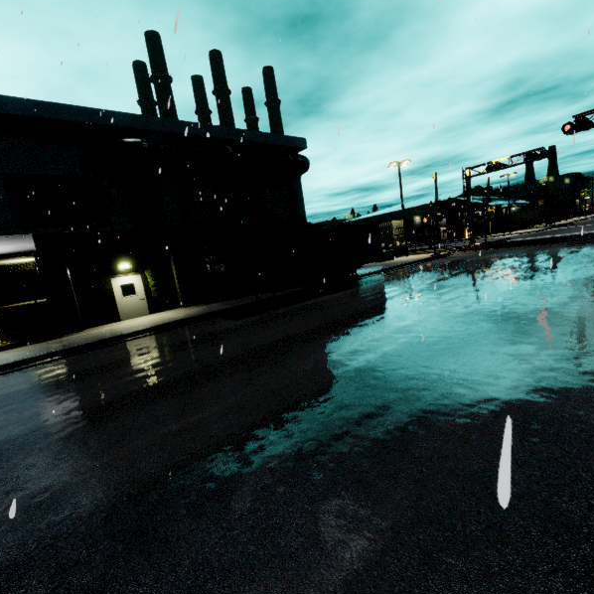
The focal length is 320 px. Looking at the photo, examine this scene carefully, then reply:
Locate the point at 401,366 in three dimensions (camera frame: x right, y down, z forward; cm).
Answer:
(217, 143, 648)

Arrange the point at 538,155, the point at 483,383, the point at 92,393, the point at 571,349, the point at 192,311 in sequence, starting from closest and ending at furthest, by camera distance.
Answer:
the point at 483,383
the point at 571,349
the point at 92,393
the point at 192,311
the point at 538,155

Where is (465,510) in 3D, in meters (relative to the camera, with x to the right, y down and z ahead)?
(1.60, 2.02, 2.93)

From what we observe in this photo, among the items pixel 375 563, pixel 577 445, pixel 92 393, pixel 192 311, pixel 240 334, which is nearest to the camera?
pixel 375 563

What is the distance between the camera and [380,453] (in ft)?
12.9

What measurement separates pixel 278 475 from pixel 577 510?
2956 mm

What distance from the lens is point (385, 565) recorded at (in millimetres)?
2545

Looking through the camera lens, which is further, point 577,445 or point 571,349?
point 571,349

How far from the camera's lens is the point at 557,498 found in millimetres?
2889

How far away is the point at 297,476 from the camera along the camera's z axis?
3.76m

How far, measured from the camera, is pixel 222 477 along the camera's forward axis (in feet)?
13.0

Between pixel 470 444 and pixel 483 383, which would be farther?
pixel 483 383

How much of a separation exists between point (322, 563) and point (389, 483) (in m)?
1.13

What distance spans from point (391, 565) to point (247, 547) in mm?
1301

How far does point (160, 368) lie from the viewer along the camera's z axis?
8.96m

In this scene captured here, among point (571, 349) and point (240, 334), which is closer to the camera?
point (571, 349)

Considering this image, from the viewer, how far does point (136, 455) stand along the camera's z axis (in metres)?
4.77

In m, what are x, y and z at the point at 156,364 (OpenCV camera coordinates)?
(-4.12, 1.98, 9.41)

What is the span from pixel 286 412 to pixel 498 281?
12.8 meters

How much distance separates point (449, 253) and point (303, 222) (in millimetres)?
16032

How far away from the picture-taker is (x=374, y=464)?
3742mm

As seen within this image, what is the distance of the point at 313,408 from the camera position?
5308 millimetres

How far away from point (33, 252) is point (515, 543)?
95.1 ft
